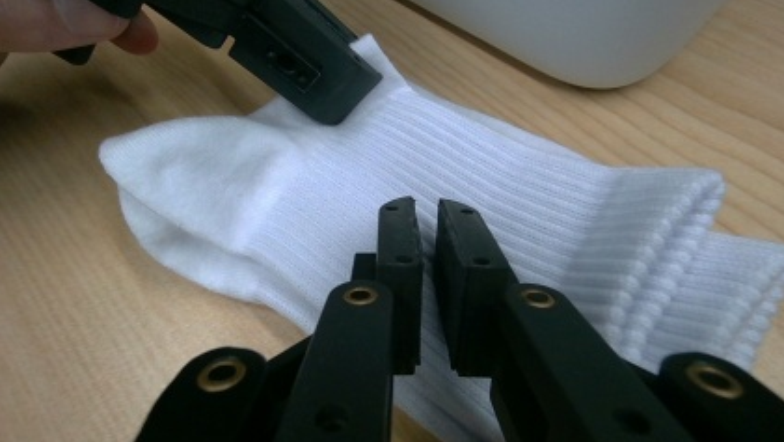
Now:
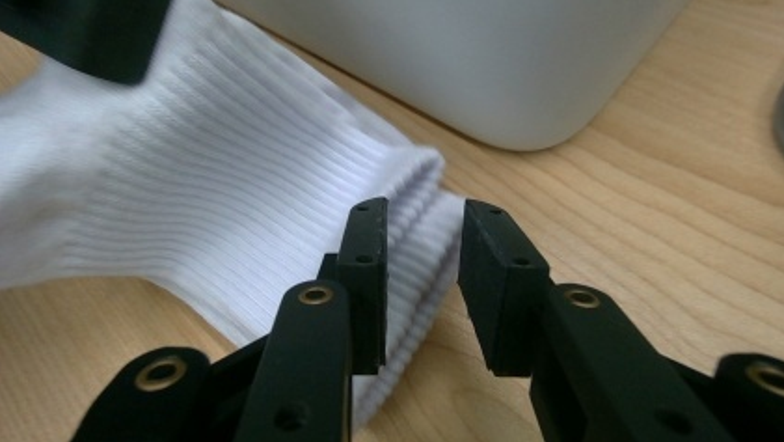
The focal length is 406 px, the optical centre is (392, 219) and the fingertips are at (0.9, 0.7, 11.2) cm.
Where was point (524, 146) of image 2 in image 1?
[592, 84]
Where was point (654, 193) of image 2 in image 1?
[728, 141]
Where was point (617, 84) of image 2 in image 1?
[690, 35]
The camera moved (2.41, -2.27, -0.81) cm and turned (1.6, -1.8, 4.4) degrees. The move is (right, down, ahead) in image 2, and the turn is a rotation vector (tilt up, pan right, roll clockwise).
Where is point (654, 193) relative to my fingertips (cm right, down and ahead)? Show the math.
Match in image 1: (728, 141)
Lens distortion: small
Corrected for the turn = (728, 141) rotated by (-1.6, 1.8, -4.4) degrees = (741, 124)
Disparity in x = 741 − 654 = 87 px
Pixels from centre = 741 − 392 = 349 px
Depth = (focal length × move right − pixels from centre × move ahead) ÷ disparity = (406 × 2.41 − 349 × (-0.81)) ÷ 87 = (978.46 − (-282.69)) ÷ 87 = 1261.15 ÷ 87 = 14.5 cm
Right of the camera ≈ 9.5 cm
Down from the camera ≈ -1.0 cm
Offset = (right, down, depth) − fingertips = (9.5, -1.0, 14.5) − (0.9, 0.7, 11.2) = (8.6, -1.7, 3.3) cm
Would the fingertips close on that exact spot? no
